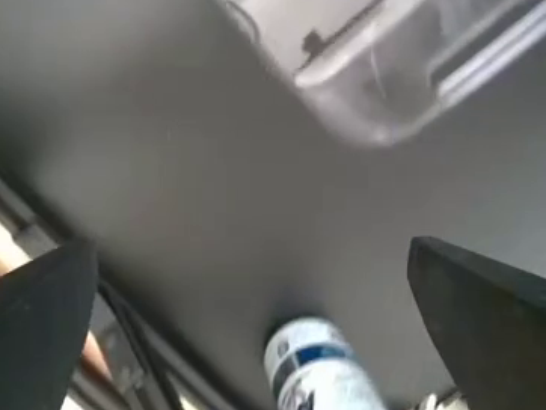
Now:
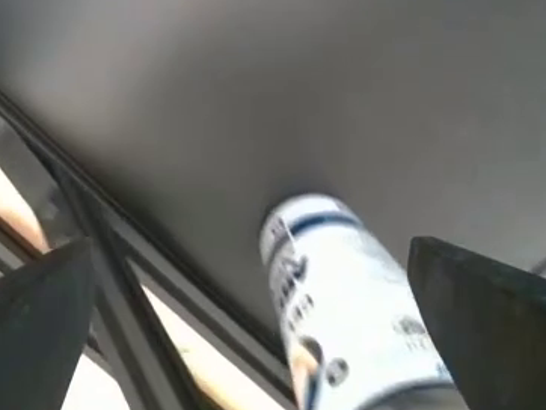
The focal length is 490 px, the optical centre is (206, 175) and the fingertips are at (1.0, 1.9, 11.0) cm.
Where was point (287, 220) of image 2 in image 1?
[291, 347]
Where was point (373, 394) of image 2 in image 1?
out of view
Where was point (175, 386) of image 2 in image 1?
out of view
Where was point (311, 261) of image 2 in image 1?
[315, 396]
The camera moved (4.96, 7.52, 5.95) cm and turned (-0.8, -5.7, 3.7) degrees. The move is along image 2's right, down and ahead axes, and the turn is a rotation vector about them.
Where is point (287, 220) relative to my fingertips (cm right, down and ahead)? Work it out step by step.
Match in image 1: (291, 347)
Lens distortion: small
Without the rotation = (291, 347) rotated by (0.8, 5.7, -3.7) degrees = (353, 336)
Disparity in y = 336 - 220 = 116 px
Pixels from centre = 336 - 175 = 161 px
Depth = (focal length · move down - pixels from centre · move ahead) / disparity = (490 · 7.52 - 161 · 5.95) / 116 = (3684.8 - 957.95) / 116 = 2726.85 / 116 = 23.5 cm
Right of the camera = (x - centre x) · depth / focal length = (287 - 206) · 23.5 / 490 = 3.9 cm
Down from the camera = (y - centre y) · depth / focal length = (220 - 175) · 23.5 / 490 = 2.2 cm
Offset = (right, down, depth) - fingertips = (3.9, 2.2, 23.5) - (1.0, 1.9, 11.0) = (2.9, 0.3, 12.5) cm
Would closing now pinch that exact spot? no
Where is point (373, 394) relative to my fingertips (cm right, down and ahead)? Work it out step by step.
Match in image 1: out of view, so can't triangulate
Depth ≈ 12.3 cm
Right of the camera = (x - centre x) · depth / focal length = (373 - 206) · 12.3 / 490 = 4.2 cm
Down from the camera = (y - centre y) · depth / focal length = (394 - 175) · 12.3 / 490 = 5.5 cm
Offset = (right, down, depth) - fingertips = (4.2, 5.5, 12.3) - (1.0, 1.9, 11.0) = (3.2, 3.6, 1.3) cm
Would closing now pinch that exact spot? no
